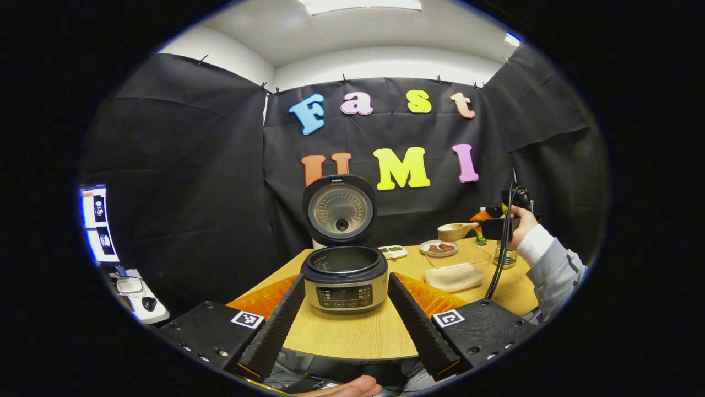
| the spot at pixel (290, 90) camera depth | 119.7 cm |
| depth at the spot at pixel (459, 134) | 108.7 cm |
| depth order the spot at pixel (327, 240) vs the spot at pixel (378, 284) - farther | the spot at pixel (327, 240) |
